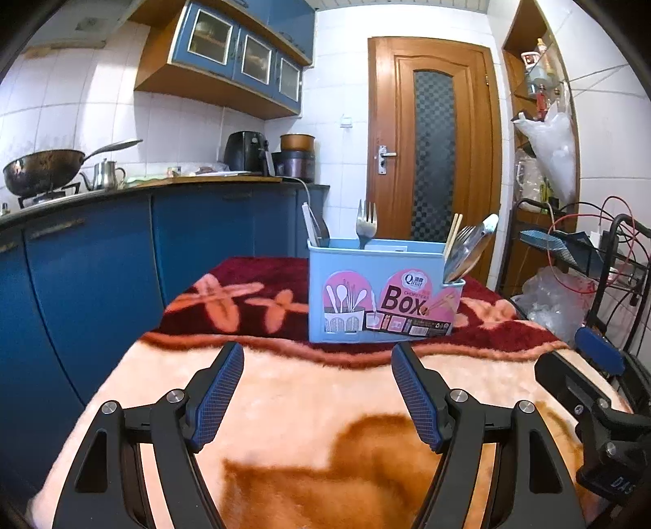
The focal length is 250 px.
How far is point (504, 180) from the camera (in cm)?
113.3
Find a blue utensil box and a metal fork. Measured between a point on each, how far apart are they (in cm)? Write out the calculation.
Blue utensil box: at (385, 291), depth ~ 25.4 cm
Metal fork: at (367, 215), depth ~ 30.2 cm
Difference in the image plane ~ 9.1 cm
Depth difference = 30.2 - 25.4 = 4.8 cm
Straight-line distance = sqrt(difference in the image plane**2 + depth difference**2) = sqrt(9.1**2 + 4.8**2) = 10.3 cm
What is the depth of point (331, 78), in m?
1.32
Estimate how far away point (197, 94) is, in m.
0.93
